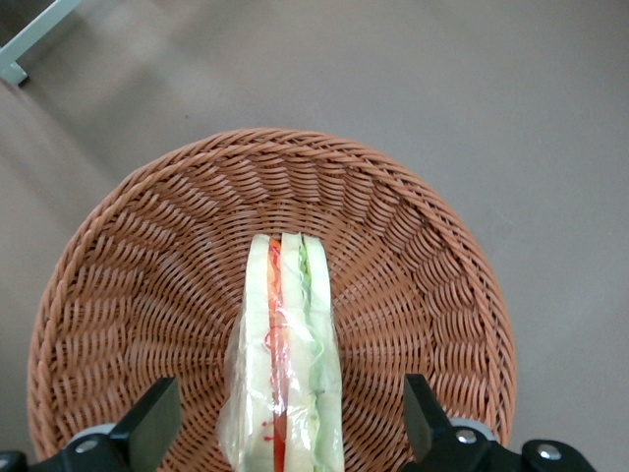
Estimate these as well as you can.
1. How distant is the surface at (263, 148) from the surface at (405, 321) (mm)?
153
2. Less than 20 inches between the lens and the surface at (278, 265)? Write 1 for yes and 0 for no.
1
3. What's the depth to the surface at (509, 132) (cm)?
29.6
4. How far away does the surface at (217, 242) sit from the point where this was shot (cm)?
27.5
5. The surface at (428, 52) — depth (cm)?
30.4
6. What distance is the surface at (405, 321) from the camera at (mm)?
271
